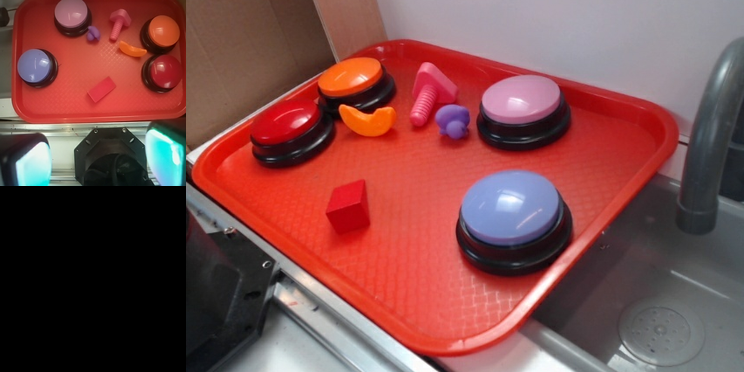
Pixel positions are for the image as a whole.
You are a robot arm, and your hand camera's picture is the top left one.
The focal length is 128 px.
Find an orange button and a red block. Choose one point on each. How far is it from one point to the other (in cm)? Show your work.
Orange button: at (164, 31), depth ≈ 26.0 cm
Red block: at (101, 89), depth ≈ 28.0 cm
Gap across the image ≈ 18.0 cm
Depth gap = 28.0 - 26.0 = 2.0 cm
Straight-line distance = √(gap across the image² + depth gap²) = √(18.0² + 2.0²) = 18.1 cm
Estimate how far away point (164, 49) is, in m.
0.271
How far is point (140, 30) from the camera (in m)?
0.291
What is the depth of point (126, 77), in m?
0.290
